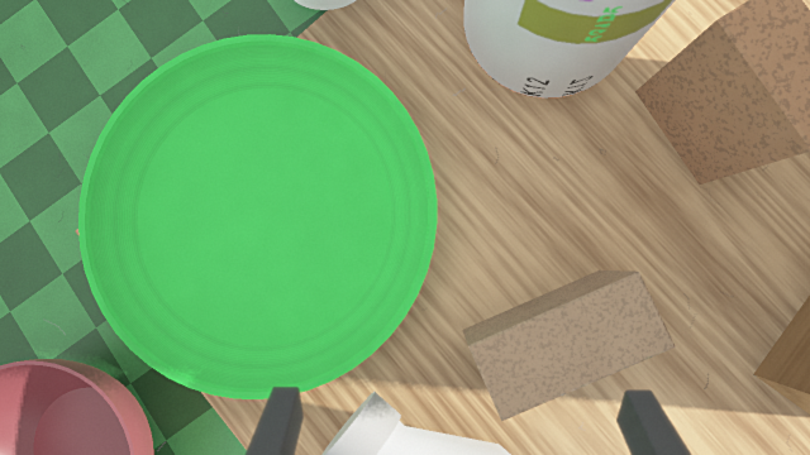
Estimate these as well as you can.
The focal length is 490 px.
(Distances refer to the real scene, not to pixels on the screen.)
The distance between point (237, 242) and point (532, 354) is 13.4 cm.
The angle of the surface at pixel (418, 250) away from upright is 51 deg.
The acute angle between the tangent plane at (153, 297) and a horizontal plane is 24 deg.
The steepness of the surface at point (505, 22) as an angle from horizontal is 90 deg.
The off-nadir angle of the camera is 6 deg.
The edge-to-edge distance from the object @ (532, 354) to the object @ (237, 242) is 2.4 cm.
